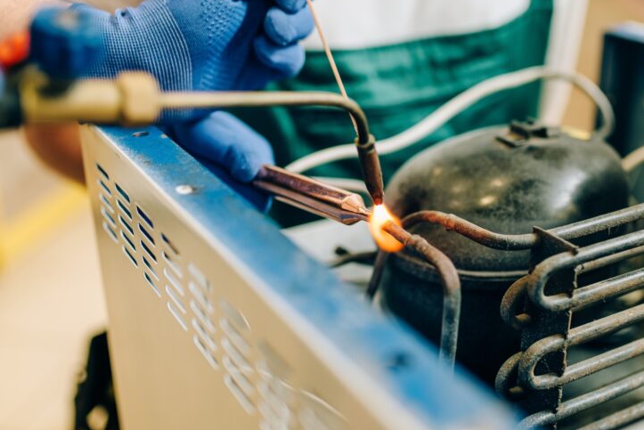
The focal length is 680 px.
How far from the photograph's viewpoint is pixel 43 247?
8.09 feet

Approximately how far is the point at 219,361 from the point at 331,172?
60cm

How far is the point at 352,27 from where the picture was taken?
1065 mm

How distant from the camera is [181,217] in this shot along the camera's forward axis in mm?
459

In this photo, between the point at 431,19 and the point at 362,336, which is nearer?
the point at 362,336

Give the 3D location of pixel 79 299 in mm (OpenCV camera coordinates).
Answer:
(-734, 257, 2128)

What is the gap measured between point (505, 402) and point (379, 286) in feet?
0.66

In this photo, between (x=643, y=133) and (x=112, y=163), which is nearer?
(x=112, y=163)

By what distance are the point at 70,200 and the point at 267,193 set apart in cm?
226

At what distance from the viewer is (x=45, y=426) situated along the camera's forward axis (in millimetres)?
1629

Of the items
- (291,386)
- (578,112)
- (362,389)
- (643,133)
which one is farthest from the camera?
(578,112)

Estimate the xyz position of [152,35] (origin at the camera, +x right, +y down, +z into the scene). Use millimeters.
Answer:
(-161, -173, 663)

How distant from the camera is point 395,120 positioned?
1045 mm

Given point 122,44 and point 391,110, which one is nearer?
point 122,44

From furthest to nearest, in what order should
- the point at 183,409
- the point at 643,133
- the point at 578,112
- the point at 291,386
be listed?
the point at 578,112 > the point at 643,133 > the point at 183,409 > the point at 291,386

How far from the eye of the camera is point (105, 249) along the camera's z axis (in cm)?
67

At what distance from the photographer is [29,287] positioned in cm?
221

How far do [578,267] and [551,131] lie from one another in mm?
223

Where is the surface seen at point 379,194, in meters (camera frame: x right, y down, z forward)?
(0.05, -0.02, 0.58)

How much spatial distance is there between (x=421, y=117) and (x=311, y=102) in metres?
0.67

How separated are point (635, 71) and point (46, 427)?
146cm

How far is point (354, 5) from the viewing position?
106cm

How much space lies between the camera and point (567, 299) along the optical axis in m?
0.47
